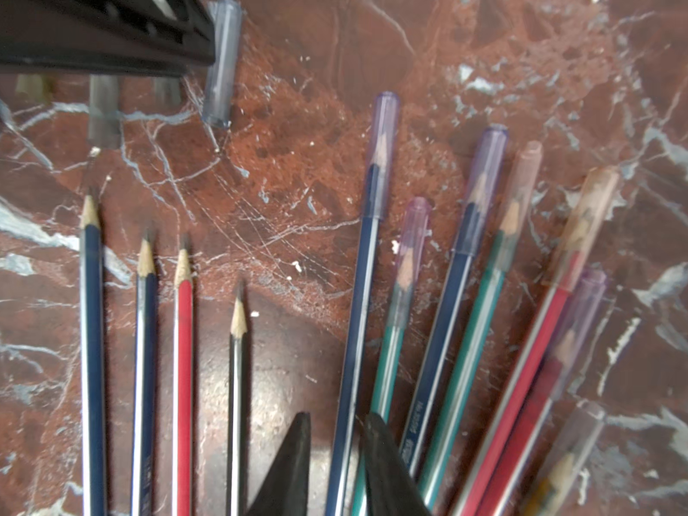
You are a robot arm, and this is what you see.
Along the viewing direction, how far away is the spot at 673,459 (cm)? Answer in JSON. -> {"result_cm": 11.3}
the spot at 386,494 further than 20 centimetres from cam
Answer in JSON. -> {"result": false}
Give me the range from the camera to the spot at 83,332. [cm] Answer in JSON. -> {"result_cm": 11.5}
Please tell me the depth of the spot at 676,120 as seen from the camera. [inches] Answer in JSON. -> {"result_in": 4.6}
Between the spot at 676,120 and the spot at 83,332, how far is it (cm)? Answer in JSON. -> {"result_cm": 25.0}
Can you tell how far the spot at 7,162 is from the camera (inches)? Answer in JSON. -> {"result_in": 4.9}
